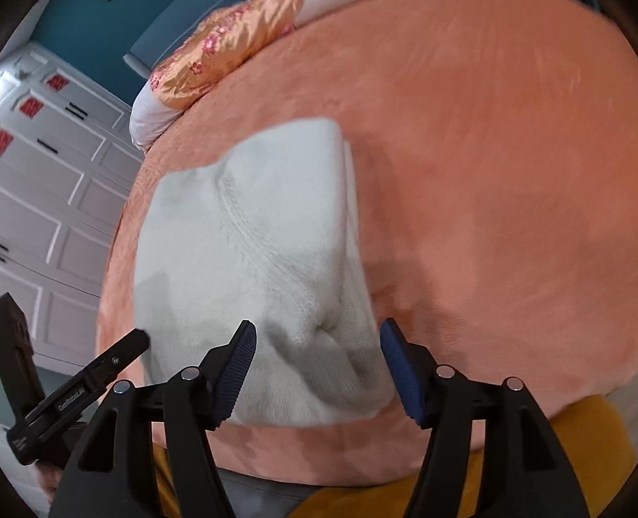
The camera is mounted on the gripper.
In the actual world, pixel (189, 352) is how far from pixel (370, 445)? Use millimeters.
131
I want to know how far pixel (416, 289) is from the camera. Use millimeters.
144
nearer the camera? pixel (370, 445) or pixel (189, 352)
pixel (370, 445)
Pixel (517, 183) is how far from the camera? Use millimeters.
125
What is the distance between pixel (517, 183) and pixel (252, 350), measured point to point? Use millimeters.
190
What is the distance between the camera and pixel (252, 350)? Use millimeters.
109
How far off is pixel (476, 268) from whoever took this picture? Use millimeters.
128
